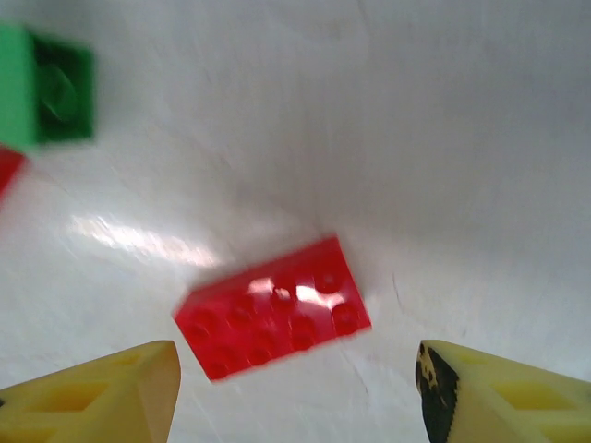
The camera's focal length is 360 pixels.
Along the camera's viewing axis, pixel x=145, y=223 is 13.7 cm out.
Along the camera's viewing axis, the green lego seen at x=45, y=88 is 10.4 cm out.
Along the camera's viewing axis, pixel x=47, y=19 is 11.8 cm out.
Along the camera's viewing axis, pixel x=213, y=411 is 16.1 cm out.
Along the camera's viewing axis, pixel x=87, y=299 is 14.7 cm out.
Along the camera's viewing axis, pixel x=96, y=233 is 13.9 cm out.
